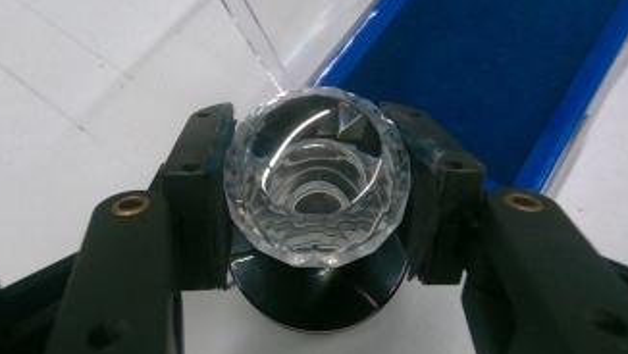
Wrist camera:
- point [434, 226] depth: 8.5 cm
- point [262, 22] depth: 18.3 cm
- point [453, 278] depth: 9.1 cm
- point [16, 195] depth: 15.6 cm
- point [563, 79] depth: 14.9 cm
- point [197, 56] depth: 17.7 cm
